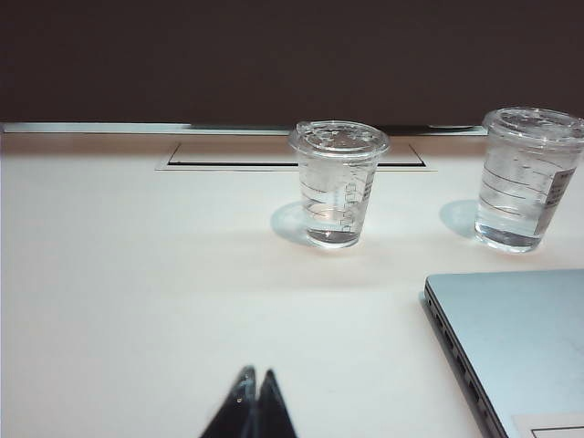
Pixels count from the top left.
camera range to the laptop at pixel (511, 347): 0.279 metres
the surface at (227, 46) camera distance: 0.641 metres
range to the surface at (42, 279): 0.375 metres
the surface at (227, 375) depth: 0.285 metres
